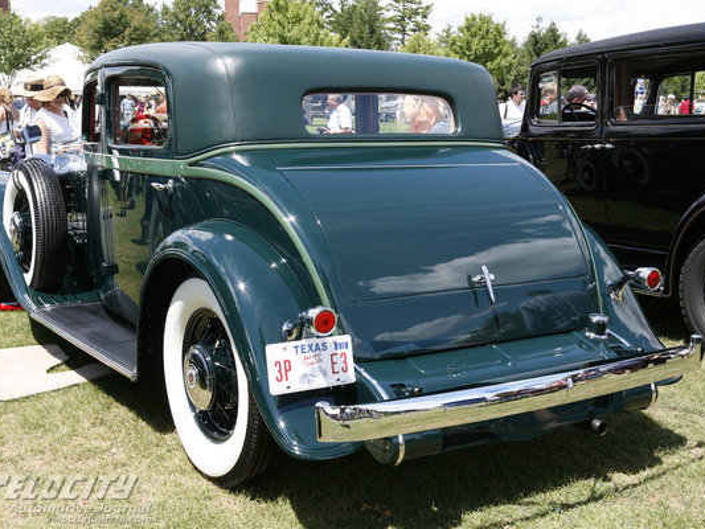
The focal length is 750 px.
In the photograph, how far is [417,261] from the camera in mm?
2936

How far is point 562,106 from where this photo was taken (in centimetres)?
639

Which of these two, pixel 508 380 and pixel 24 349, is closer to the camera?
pixel 508 380

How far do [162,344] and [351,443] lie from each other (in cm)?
134

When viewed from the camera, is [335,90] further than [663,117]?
No

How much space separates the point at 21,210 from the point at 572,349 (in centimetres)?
376

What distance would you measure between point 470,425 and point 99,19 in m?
60.6

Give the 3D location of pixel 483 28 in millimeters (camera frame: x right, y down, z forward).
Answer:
(9131, -16473, 52652)

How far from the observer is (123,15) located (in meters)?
57.7

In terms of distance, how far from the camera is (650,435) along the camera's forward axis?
12.1 ft

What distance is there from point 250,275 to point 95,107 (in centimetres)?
248

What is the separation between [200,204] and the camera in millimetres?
3357

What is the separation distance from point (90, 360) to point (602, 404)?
3233mm

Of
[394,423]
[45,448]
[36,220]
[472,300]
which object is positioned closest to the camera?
[394,423]

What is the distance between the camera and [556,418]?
9.40 feet

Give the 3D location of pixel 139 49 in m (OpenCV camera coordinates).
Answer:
(-1.14, -1.15, 4.00)

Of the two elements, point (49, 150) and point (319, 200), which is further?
point (49, 150)

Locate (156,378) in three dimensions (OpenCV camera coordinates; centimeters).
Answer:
(-103, 60, 394)

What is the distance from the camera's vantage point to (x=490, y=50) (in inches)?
2089

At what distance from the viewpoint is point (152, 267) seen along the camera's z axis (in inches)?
129

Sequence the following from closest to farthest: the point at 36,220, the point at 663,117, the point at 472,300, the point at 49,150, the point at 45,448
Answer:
the point at 472,300
the point at 45,448
the point at 36,220
the point at 663,117
the point at 49,150

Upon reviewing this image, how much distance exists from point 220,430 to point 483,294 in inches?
48.7

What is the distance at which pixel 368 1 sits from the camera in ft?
248
